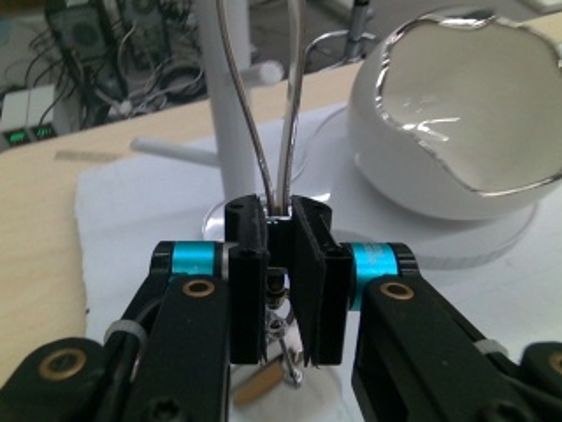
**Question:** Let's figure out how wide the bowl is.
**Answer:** Close to 4.8 inches.

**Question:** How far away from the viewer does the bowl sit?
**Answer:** Approximately 10.5 inches.

